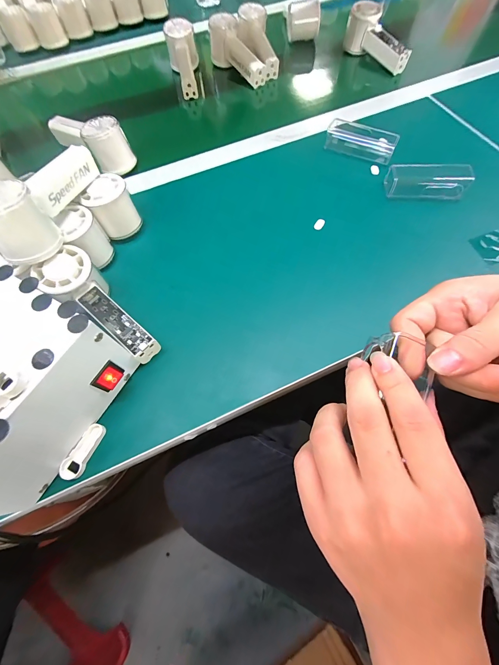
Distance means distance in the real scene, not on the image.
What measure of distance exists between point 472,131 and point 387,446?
582 mm

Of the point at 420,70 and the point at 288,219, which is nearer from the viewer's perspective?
the point at 288,219

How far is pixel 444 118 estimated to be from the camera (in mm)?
474

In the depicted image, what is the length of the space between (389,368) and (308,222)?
355 millimetres

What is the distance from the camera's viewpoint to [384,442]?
0.438ft

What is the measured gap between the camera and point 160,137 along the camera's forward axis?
0.560 m

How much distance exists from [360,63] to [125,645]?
1.518 metres

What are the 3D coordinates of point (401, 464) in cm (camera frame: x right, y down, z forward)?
(6.8, 6.0, 12.7)

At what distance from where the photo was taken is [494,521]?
25.3 centimetres

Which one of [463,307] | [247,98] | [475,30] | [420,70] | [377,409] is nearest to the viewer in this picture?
[377,409]

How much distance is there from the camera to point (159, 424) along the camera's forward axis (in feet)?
0.900

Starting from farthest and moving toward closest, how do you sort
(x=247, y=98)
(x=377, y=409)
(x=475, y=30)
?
(x=475, y=30), (x=247, y=98), (x=377, y=409)

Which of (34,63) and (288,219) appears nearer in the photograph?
(288,219)

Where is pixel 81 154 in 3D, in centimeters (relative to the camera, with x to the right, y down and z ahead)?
(-19.3, -20.4, 32.2)

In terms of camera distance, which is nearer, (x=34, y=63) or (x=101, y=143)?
(x=101, y=143)

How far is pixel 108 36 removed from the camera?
65.6cm

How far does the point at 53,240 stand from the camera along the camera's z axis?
294mm

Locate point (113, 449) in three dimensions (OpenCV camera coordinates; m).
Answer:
(-0.129, 0.112, 0.268)

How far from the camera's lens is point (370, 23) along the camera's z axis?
53.8cm

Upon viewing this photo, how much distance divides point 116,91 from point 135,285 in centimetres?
76.2

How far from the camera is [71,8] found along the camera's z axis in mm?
609

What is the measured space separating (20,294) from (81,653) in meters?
0.967

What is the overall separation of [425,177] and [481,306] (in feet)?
0.964
